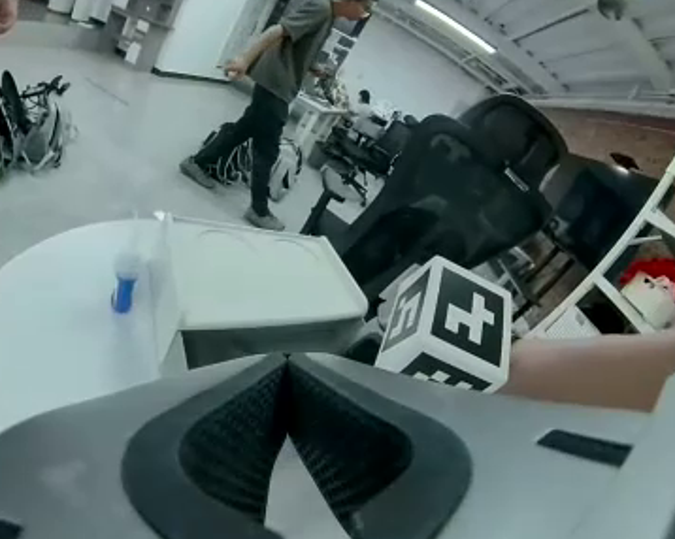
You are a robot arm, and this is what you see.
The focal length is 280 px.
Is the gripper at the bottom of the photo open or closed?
Closed, with its tips meeting

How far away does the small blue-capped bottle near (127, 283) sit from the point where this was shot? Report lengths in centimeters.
21.9

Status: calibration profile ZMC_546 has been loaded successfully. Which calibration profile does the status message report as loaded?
ZMC_546

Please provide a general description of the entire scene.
The photo shows an indoor workspace viewed at a tilt, with a dark gripper in the foreground near a white surface, a white container and a cube with black-and-white markers. A black office chair stands behind them, and a person in dark trousers is walking across the pale floor. Desks and other furniture are visible in the background.

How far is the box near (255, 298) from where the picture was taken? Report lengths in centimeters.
28.1

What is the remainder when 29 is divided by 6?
Five

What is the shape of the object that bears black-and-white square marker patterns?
The object bearing the marker patterns is a cube.

